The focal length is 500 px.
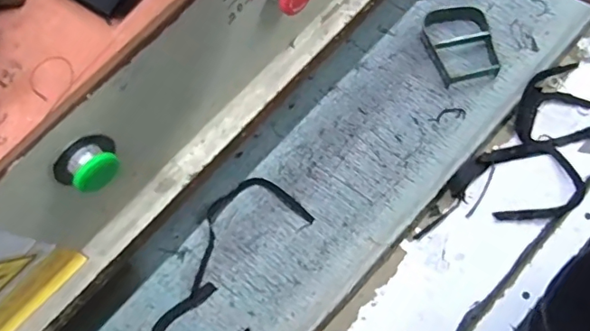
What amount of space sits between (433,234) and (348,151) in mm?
148

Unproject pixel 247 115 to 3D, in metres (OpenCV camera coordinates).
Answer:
(-0.051, -0.054, 0.548)

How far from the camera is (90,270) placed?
1.723 feet

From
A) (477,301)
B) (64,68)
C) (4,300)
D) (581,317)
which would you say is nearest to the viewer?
(581,317)

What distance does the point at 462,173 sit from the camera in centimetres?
61.9

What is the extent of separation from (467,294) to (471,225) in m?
0.084

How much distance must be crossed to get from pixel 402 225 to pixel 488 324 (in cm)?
14.5

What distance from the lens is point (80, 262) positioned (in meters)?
0.526

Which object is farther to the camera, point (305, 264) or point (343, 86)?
point (343, 86)

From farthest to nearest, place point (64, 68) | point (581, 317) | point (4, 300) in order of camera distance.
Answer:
point (4, 300)
point (64, 68)
point (581, 317)

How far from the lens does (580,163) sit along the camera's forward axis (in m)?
0.610

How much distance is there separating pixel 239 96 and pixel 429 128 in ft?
0.797

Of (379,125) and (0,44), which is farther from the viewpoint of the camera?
(379,125)

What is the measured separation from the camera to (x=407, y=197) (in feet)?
1.981

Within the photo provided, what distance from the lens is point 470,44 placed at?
0.640 metres

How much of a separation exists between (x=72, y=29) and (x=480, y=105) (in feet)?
1.527

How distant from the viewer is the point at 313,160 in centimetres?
63.9

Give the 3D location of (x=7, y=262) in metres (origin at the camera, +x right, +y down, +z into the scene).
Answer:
(-0.249, 0.085, 0.449)

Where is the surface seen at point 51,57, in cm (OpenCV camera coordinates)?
(-19.9, -8.9, 42.2)

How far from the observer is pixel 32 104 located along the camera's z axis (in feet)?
1.352

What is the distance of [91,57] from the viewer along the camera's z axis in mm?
415

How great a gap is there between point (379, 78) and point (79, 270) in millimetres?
422
